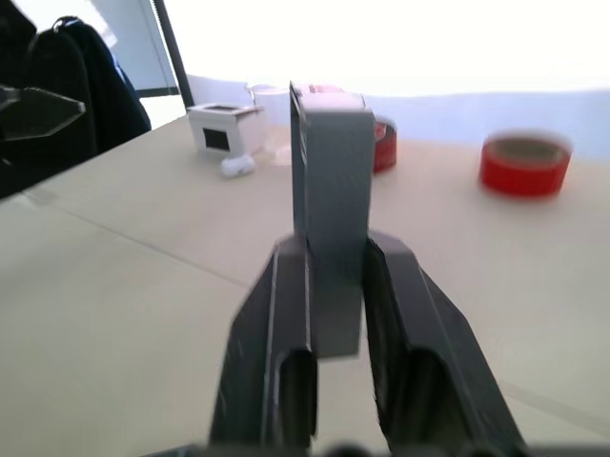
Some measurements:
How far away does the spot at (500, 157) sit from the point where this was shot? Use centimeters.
47.5 cm
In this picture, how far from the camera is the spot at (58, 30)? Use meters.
0.949 m
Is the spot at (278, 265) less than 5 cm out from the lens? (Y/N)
N
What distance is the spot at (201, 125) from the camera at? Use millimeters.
648 mm
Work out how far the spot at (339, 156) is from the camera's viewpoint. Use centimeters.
8.3 cm
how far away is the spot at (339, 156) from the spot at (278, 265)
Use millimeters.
27 mm
